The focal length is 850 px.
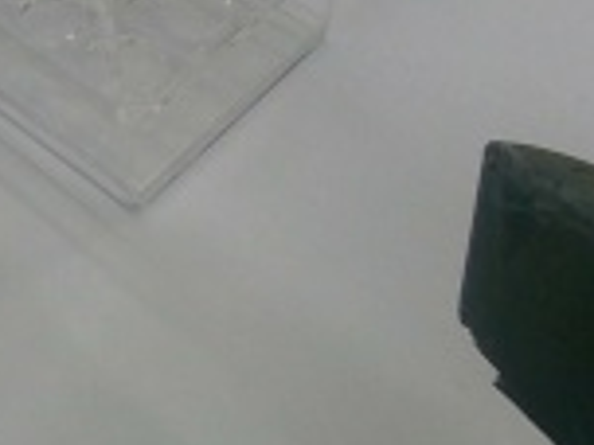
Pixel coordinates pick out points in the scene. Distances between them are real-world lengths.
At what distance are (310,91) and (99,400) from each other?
0.10m

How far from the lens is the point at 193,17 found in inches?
8.27

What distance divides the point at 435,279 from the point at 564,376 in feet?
0.39

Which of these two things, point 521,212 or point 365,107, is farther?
point 365,107

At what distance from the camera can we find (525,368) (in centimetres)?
9.9

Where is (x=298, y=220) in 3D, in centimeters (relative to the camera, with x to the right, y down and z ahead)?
(0.0, -0.1, 21.7)

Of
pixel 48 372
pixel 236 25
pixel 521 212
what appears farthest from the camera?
pixel 236 25

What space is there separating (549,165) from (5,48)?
0.16 m

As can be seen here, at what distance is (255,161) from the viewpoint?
225 mm

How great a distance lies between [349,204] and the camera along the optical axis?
22.0 cm

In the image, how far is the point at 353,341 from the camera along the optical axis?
20.1 centimetres

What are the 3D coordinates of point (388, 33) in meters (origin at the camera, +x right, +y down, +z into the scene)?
(0.025, -0.054, 0.253)

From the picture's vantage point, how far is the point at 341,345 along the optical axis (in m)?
0.20

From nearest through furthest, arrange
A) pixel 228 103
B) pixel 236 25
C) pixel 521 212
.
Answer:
pixel 521 212 → pixel 236 25 → pixel 228 103

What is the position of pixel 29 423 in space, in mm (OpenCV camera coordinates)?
(-59, 45, 182)

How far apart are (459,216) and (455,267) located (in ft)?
0.05

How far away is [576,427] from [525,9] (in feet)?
0.63

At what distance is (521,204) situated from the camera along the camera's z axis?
0.10m

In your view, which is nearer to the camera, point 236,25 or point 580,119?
point 236,25

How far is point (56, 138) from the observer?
22.3 cm

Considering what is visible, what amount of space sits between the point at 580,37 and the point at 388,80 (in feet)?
0.18

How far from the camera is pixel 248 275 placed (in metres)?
0.21
